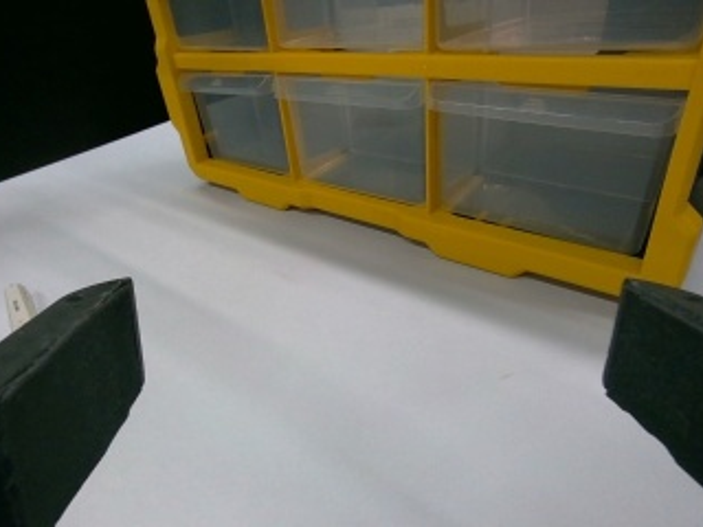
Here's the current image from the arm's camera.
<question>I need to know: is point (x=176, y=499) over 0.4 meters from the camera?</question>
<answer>No</answer>
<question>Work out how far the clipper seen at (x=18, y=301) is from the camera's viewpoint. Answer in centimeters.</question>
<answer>That's 28.7 centimeters.</answer>
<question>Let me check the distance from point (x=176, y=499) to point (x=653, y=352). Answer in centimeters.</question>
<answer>17.1 centimeters or so.</answer>
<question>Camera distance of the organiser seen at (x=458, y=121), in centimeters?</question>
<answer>26.4 centimeters.</answer>
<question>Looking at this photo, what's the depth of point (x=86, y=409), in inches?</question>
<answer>2.8 inches from the camera.</answer>
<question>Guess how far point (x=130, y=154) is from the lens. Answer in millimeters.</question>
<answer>It's about 557 millimeters away.</answer>
